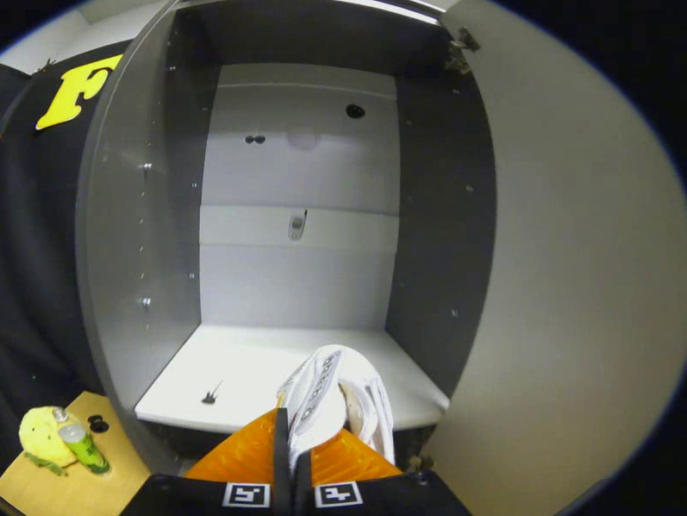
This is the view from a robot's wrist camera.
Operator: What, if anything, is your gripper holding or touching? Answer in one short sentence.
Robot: The gripper is holding what looks like a white shoe.
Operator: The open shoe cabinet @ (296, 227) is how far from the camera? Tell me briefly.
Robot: Looks like 44.3 centimeters.
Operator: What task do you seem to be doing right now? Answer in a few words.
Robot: Moving a shoe into or out of a cabinet
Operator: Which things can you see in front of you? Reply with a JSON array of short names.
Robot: ["open cabinet", "white shoe", "orange gripper fingers", "yellow letter F", "black cloth", "green and white can", "yellow object", "wooden surface"]
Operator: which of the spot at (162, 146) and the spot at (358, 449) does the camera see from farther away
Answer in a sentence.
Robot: The farther one is the spot at (162, 146).
